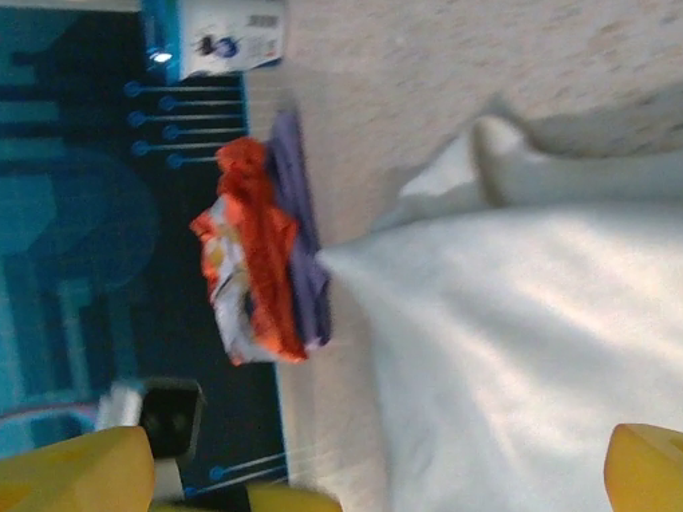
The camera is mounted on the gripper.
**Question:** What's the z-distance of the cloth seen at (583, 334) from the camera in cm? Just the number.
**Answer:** 15.2

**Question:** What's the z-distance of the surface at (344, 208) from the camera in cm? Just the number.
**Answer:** 38.2

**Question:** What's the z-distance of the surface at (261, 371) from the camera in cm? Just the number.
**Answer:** 74.1

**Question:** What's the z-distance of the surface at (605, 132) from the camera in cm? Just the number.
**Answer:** 16.0

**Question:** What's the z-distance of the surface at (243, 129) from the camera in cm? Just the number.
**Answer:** 71.6

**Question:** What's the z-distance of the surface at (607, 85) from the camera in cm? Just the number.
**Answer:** 15.7

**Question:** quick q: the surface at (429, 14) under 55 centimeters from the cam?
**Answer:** yes

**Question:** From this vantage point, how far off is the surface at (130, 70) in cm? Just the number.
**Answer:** 66.9

